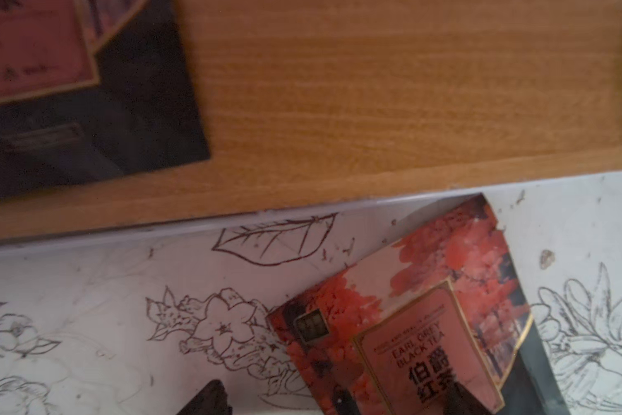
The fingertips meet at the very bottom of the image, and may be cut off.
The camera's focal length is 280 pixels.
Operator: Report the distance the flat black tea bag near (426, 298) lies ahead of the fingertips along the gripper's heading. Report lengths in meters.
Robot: 0.011 meters or so.
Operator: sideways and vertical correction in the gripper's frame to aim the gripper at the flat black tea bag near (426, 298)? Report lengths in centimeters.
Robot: It's 2.9 centimeters right and 3.1 centimeters up.
